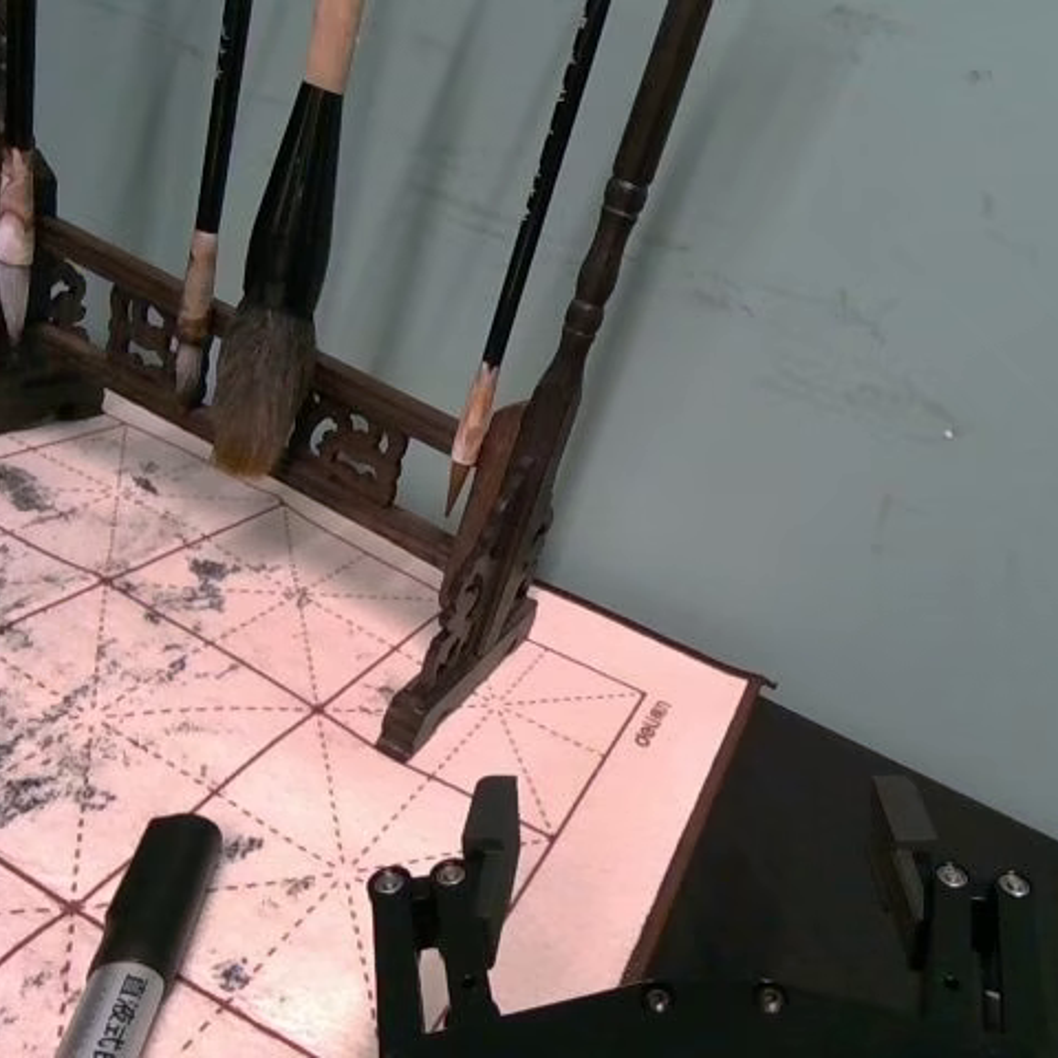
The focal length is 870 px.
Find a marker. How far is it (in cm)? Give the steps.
Position in the image: (157, 902)
Opposite edges: (106, 928), (182, 956)
Size in the image = sqrt((182 - 106)^2 + (956 - 928)^2) = 81 px
Actual size: about 2.0 cm
Distance from the camera = focal length * actual size / size in the image = 870 * 2.0 / 81 = 21.5 cm
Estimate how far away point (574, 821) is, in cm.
31.5
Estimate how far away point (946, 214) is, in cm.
35.1
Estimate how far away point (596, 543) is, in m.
0.44
